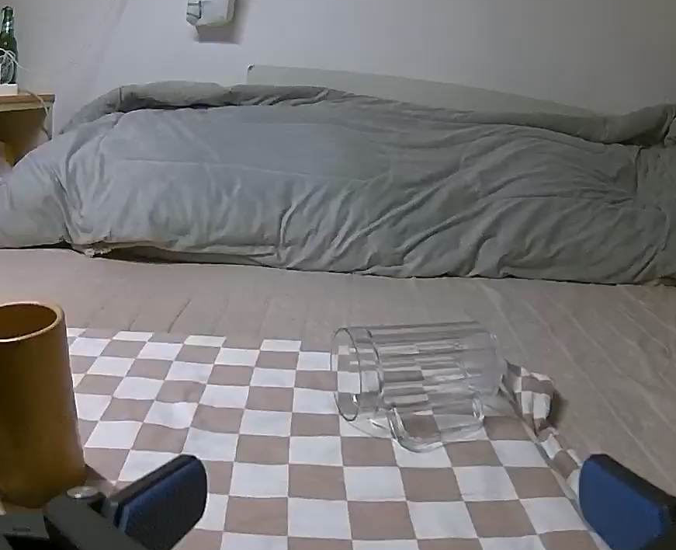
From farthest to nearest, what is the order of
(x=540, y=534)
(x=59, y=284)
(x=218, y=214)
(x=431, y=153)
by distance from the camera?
(x=431, y=153) → (x=218, y=214) → (x=59, y=284) → (x=540, y=534)

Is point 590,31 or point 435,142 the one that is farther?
point 590,31

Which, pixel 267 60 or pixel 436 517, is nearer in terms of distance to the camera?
pixel 436 517

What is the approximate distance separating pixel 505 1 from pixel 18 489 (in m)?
1.548

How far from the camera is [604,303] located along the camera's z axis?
1029 mm

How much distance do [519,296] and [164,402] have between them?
2.521ft

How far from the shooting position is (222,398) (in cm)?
48.0

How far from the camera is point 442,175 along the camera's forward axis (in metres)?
1.254

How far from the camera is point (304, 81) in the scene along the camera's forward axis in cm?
144.6

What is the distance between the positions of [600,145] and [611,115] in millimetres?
158

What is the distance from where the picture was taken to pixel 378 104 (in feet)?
4.629

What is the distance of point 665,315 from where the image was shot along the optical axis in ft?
3.191

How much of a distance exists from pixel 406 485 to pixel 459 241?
84.7 cm

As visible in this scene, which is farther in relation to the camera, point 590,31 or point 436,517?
point 590,31

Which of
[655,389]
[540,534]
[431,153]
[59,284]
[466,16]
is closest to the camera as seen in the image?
[540,534]

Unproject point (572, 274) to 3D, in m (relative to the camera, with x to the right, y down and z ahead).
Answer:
(0.495, -0.005, 1.160)

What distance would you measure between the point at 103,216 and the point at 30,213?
0.555ft

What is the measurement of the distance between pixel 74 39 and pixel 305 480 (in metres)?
1.477

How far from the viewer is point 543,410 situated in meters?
0.608

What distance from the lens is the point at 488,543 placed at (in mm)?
321

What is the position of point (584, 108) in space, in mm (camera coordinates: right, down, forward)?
(682, -482, 1485)

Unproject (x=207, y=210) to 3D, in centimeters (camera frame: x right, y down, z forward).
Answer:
(-25.9, -12.9, 112.4)

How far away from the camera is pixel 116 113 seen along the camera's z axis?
1293 millimetres
